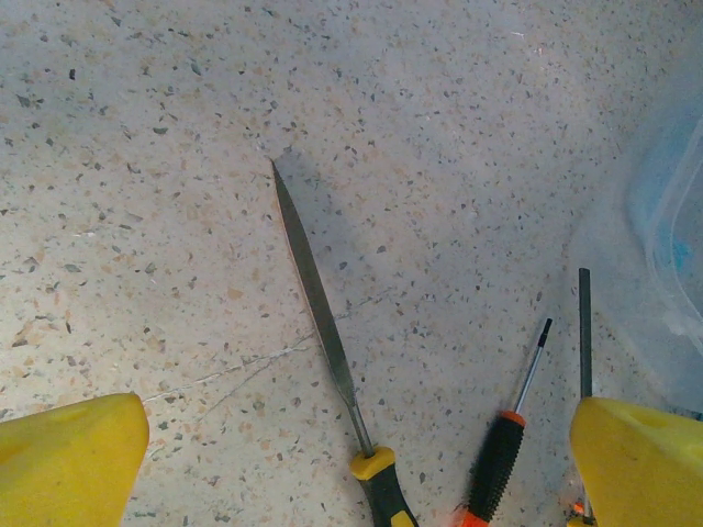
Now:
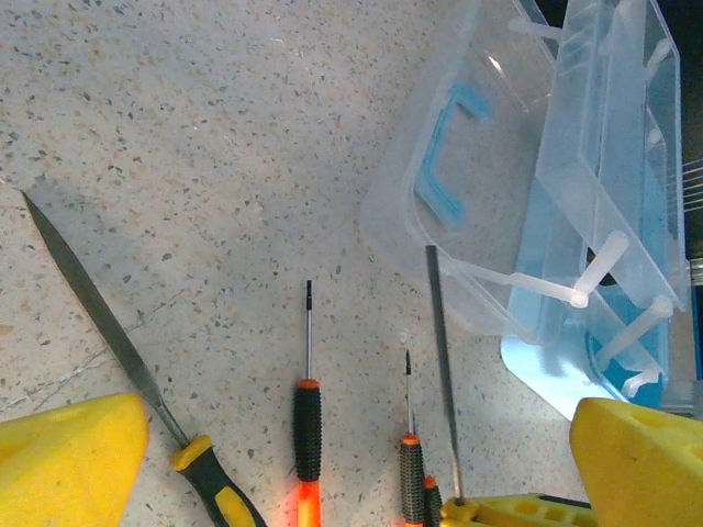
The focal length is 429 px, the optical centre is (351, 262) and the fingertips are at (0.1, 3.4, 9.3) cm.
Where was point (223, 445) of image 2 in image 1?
[398, 461]
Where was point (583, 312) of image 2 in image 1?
out of view
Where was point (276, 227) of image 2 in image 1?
[486, 238]
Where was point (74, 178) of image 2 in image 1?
[315, 153]
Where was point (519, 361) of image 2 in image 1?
out of view
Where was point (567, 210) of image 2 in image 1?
out of view
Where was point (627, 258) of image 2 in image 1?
out of view
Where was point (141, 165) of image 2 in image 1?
[374, 149]
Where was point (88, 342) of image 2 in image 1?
[300, 323]
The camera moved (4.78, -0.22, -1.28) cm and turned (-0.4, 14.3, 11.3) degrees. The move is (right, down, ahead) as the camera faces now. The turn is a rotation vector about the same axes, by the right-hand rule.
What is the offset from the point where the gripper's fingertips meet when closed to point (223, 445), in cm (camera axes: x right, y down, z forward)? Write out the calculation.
Same point in image 1: (398, 461)
Lens distortion: small
With the camera's turn undone = (398, 461) rotated by (0.4, -14.3, -11.3) degrees = (329, 454)
Shift in x = 329 - 223 = 106 px
Pixels from centre = 329 - 351 = -22 px
Depth = (focal length × move right - pixels from centre × move ahead) / shift = (429 × 4.78 - (-22) × (-1.28)) / 106 = (2050.62 - 28.16) / 106 = 2022.46 / 106 = 19.1 cm
Right of the camera = (x - centre x) × depth / focal length = (223 - 351) × 19.1 / 429 = -5.7 cm
Down from the camera = (y - centre y) × depth / focal length = (445 - 262) × 19.1 / 429 = 8.1 cm
From the fingertips = (right, down, depth) - fingertips = (-5.7, 8.1, 19.1) - (0.1, 3.4, 9.3) = (-5.8, 4.7, 9.8) cm
Between the fingers? no
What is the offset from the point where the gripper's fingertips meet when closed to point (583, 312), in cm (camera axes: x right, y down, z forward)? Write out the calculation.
Same point in image 1: out of view, so can't triangulate
Estimated depth ≈ 25.8 cm
Right of the camera = (x - centre x) × depth / focal length = (583 - 351) × 25.8 / 429 = 14.0 cm
Down from the camera = (y - centre y) × depth / focal length = (312 - 262) × 25.8 / 429 = 3.0 cm
From the fingertips = (right, down, depth) - fingertips = (14.0, 3.0, 25.8) - (0.1, 3.4, 9.3) = (13.9, -0.4, 16.5) cm
Between the fingers? no
